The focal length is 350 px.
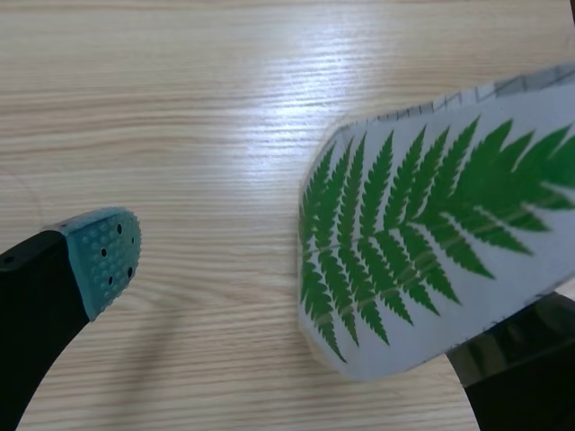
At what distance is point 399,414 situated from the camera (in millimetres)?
189

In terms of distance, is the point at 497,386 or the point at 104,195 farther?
the point at 104,195

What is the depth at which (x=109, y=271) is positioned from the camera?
10.7 centimetres

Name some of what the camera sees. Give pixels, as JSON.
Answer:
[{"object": "green fern leaf", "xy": [433, 231]}]

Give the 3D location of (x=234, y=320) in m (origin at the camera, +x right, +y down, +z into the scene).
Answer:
(-0.031, 0.058, 0.190)

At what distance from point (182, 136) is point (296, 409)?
0.163m

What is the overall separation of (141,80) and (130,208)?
0.248 ft

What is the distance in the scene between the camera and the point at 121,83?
0.663 ft

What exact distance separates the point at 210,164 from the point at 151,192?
0.036 meters

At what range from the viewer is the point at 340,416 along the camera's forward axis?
0.187 m

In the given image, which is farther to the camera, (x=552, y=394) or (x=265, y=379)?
(x=265, y=379)

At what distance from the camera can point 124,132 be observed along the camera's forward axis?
199mm

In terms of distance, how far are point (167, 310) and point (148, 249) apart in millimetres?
35

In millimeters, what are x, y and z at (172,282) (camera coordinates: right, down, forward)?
(-65, 37, 190)

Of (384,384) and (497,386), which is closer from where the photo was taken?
(497,386)

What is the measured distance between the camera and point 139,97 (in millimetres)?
202

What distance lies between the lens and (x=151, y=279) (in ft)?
0.622

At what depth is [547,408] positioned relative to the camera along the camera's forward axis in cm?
6.3
